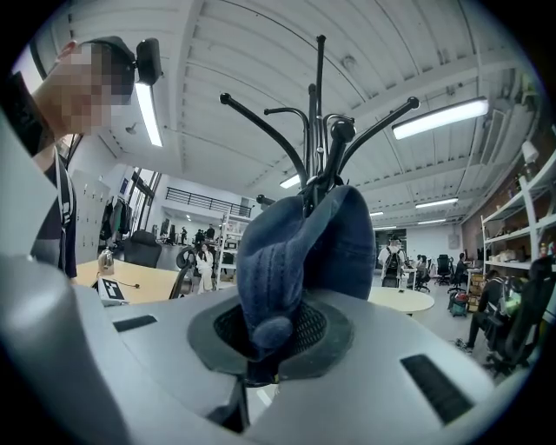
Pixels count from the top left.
What's the camera depth reading for the spot at pixel (266, 182)? Use meters.
About 3.15 m.
Distance of the rounded knob located at (340, 129) from the lens? Use meters. (Use unknown if it's out of view.)
About 0.09 m.
Is a coat rack visible?
Yes.
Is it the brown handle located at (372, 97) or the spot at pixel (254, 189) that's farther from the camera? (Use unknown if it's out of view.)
unknown
